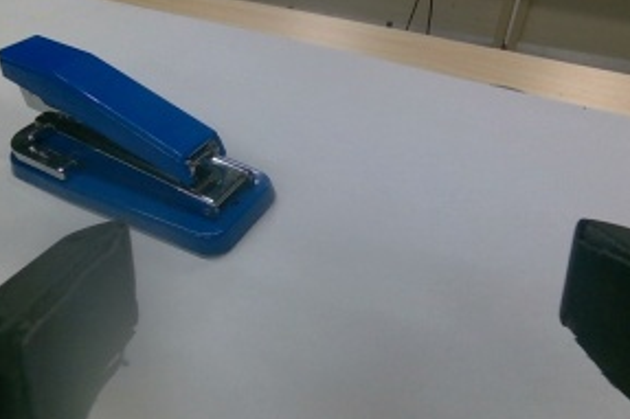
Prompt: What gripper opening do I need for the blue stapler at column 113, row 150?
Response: About 5.8 cm across.

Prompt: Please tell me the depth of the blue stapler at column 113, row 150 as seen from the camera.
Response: The depth is 21.1 cm.

